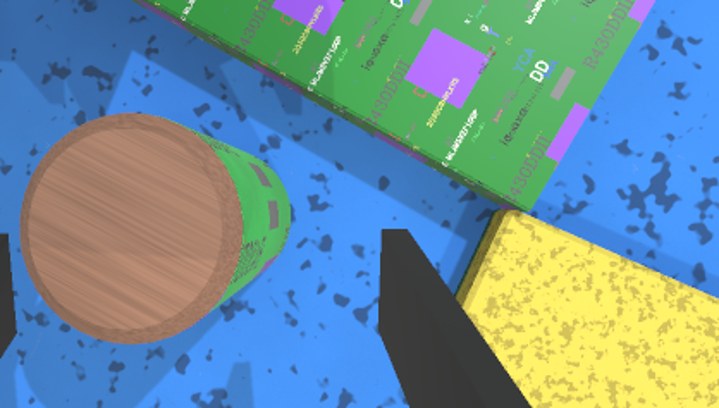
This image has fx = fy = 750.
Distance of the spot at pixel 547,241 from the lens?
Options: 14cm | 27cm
27cm

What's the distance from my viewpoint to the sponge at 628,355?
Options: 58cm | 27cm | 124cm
27cm

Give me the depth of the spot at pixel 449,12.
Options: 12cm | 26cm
26cm

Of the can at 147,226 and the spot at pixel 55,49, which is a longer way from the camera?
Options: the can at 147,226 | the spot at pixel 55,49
the spot at pixel 55,49

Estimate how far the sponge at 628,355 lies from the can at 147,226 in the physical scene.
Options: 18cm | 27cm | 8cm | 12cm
18cm

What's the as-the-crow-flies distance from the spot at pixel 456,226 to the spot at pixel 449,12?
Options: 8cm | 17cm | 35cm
8cm

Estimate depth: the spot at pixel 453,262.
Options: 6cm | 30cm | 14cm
30cm

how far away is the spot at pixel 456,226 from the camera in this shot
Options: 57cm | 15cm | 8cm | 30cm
30cm

